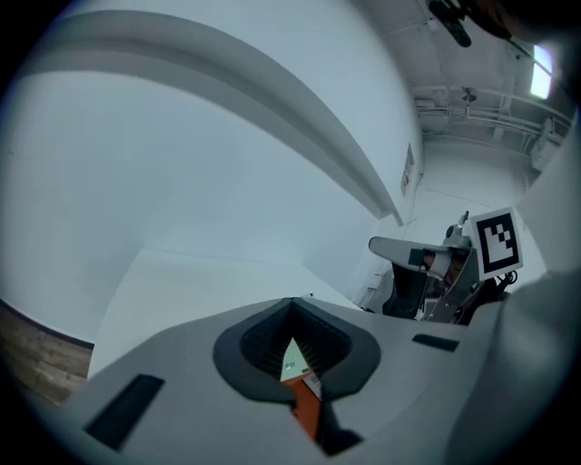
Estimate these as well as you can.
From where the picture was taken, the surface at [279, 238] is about 69.4 centimeters away.
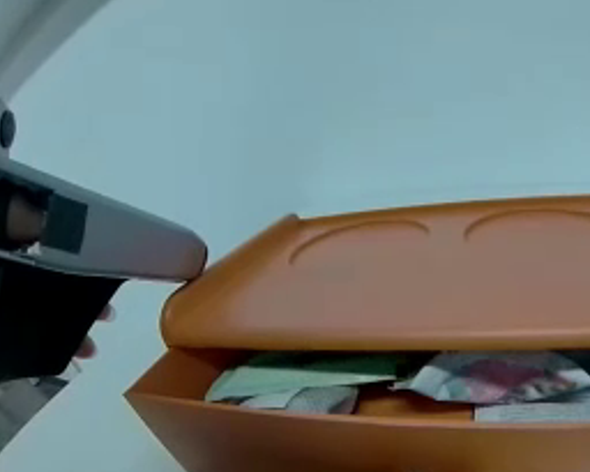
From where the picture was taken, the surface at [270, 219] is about 78.5 centimeters away.
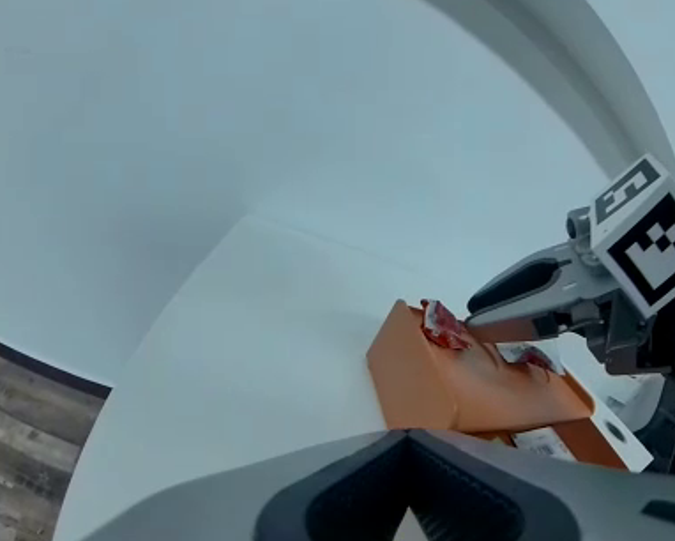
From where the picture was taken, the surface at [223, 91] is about 48.8 centimeters away.
